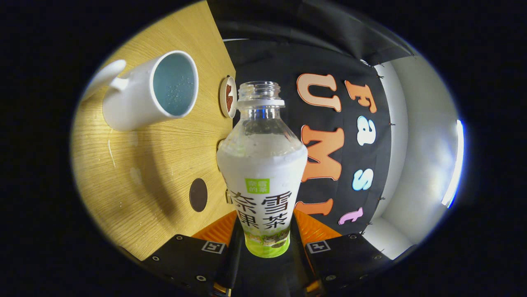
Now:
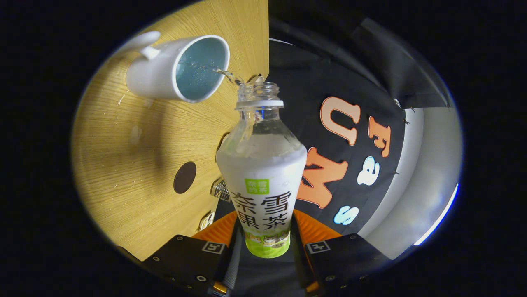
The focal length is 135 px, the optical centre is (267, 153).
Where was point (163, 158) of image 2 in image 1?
[171, 183]
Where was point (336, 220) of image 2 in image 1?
[355, 187]
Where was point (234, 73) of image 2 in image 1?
[204, 82]
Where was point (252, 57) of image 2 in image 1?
[211, 62]
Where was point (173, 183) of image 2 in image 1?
[190, 204]
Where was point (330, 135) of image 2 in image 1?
[316, 109]
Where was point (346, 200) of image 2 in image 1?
[356, 164]
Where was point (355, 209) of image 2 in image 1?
[369, 171]
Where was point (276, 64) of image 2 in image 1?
[239, 61]
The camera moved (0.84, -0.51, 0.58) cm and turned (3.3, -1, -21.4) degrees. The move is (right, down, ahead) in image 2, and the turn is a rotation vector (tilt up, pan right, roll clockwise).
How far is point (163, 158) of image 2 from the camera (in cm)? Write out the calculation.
Same point in image 1: (171, 183)
Lens distortion: too large to triangulate
Depth by eye ≈ 24.6 cm
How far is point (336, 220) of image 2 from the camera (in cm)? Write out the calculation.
Same point in image 1: (355, 187)
Lens distortion: too large to triangulate
Depth by eye ≈ 79.8 cm
